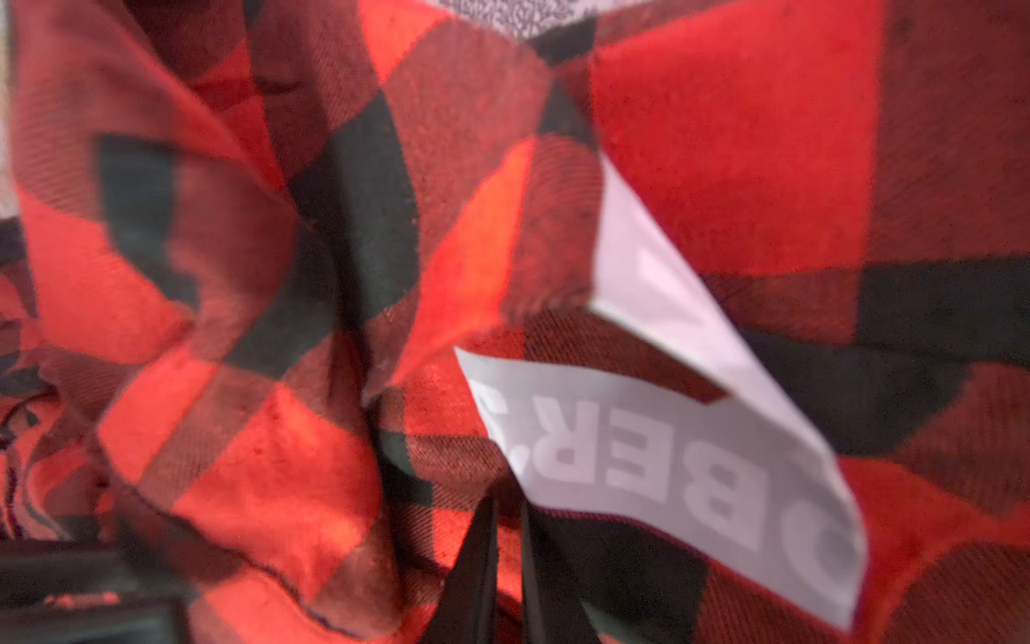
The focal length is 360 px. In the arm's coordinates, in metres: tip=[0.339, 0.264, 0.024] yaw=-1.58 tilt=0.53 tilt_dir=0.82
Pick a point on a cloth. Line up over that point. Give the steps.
Cloth: at (309, 184)
Spot straight below the gripper: (505, 520)
Error right in the image: about -0.043 m
Error up in the image: about 0.080 m
Image right, in the arm's axes = (cos(yaw), sin(yaw)) = (cos(-1.58), sin(-1.58)) = (-0.009, -1.000)
Image up, in the arm's axes = (-sin(yaw), cos(yaw)) = (1.000, -0.009)
Move = error right * image right + error up * image up = -0.043 * (-0.009, -1.000) + 0.080 * (1.000, -0.009) = (0.080, 0.042) m
Goal = tip + move = (0.339, 0.264) + (0.080, 0.042) = (0.419, 0.306) m
Distance to move = sqrt(0.080^2 + 0.042^2) = 0.090 m
Lined up already (within 0.02 m)? 0.090 >= 0.02, so no
